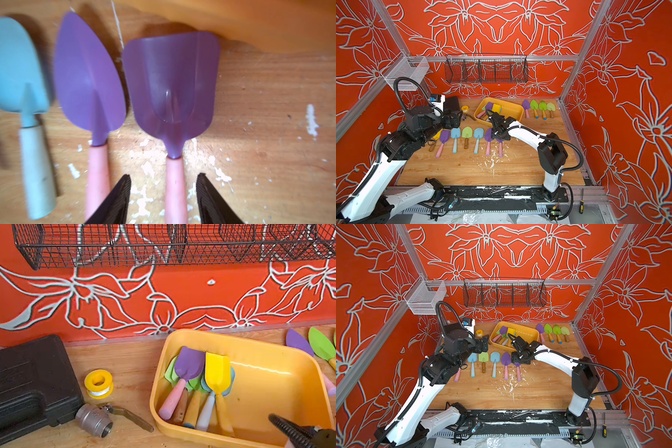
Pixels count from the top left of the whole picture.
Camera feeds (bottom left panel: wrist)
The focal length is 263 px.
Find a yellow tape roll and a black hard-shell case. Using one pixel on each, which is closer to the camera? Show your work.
Yellow tape roll: at (98, 383), depth: about 59.0 cm
Black hard-shell case: at (5, 395), depth: about 48.0 cm
Comparison: 48.0 < 59.0
Closer: black hard-shell case
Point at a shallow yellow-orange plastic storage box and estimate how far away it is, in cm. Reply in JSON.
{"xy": [270, 387], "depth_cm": 63.1}
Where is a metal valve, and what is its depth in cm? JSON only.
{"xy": [93, 415], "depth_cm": 49.6}
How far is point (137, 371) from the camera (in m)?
0.630
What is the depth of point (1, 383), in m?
0.494
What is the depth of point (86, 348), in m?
0.660
